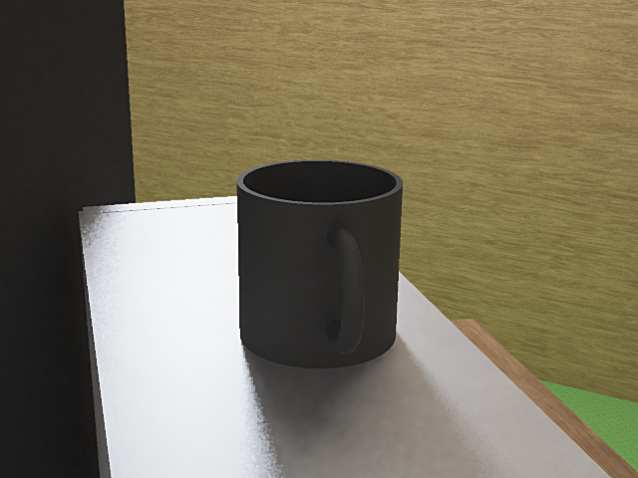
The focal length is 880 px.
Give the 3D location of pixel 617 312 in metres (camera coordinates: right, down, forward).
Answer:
(0.952, 0.234, 2.814)

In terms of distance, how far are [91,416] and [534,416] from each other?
0.451 metres

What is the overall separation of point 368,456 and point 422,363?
86 mm

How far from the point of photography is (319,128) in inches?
123.34

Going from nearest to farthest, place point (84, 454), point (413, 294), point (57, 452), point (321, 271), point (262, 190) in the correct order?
1. point (321, 271)
2. point (262, 190)
3. point (413, 294)
4. point (57, 452)
5. point (84, 454)

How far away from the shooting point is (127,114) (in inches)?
29.29

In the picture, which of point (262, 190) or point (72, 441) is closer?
point (262, 190)

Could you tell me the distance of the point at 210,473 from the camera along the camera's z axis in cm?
33.9

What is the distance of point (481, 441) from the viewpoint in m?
0.363

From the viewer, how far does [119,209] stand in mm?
652

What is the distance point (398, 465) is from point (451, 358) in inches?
3.88

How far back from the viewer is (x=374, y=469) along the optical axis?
0.343 metres

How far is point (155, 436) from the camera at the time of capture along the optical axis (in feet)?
1.192

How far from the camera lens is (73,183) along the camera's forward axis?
66.3 centimetres

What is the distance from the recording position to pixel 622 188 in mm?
2694

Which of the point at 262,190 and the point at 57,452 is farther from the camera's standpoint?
the point at 57,452

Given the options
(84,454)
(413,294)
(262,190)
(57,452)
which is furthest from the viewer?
(84,454)

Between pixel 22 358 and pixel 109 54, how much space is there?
0.821ft

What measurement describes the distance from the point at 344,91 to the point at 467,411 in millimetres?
2722

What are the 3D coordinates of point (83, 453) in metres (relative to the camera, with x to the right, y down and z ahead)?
(-0.192, 0.175, 0.719)

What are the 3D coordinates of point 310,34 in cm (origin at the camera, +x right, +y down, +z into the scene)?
(-2.9, -70.6, 304.2)

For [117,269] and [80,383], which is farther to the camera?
[80,383]

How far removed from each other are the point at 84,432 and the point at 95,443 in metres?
0.026
